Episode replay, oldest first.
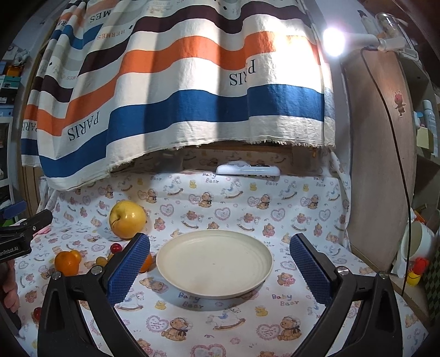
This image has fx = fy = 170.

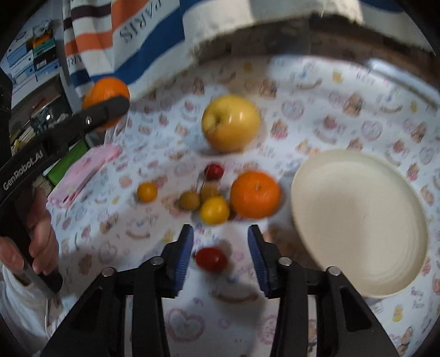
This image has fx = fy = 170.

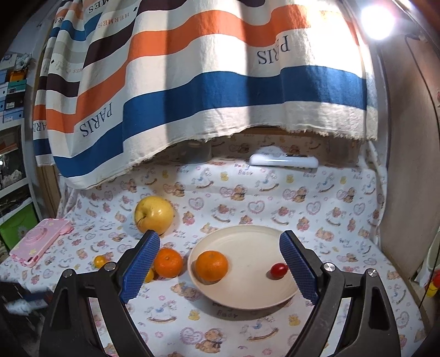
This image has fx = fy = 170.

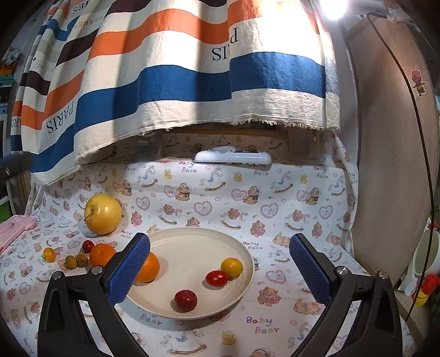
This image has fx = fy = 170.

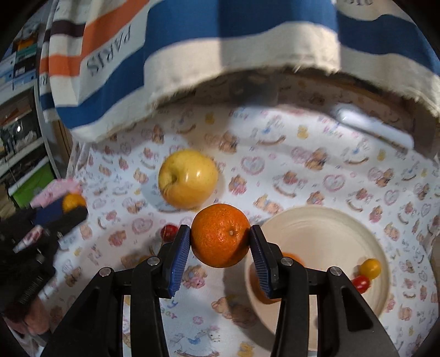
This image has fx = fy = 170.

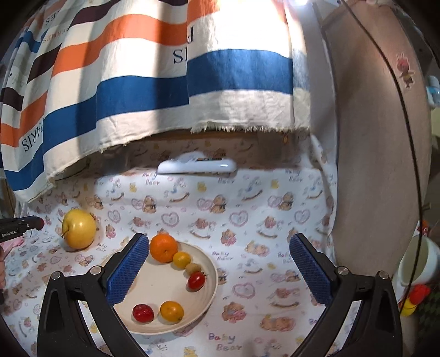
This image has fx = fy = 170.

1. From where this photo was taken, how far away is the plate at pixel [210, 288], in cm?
20.3
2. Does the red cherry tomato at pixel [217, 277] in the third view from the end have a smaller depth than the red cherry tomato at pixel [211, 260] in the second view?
No
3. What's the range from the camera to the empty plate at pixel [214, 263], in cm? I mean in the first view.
27.4
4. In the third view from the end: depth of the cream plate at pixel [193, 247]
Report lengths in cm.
28.0
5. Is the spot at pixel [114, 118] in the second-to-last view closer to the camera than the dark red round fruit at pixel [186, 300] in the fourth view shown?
No
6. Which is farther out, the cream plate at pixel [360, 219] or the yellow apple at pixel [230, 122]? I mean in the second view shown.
yellow apple
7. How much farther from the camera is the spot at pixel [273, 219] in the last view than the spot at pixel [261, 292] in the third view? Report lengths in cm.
10.5
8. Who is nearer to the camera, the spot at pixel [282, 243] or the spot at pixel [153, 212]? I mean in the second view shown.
spot at pixel [282, 243]
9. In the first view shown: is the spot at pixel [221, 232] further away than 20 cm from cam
Yes
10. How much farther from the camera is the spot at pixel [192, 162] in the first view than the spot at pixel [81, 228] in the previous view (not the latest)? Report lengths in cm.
25.6
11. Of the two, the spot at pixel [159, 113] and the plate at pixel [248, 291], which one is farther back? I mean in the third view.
spot at pixel [159, 113]
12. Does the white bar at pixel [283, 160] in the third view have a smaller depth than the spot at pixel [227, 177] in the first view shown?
Yes
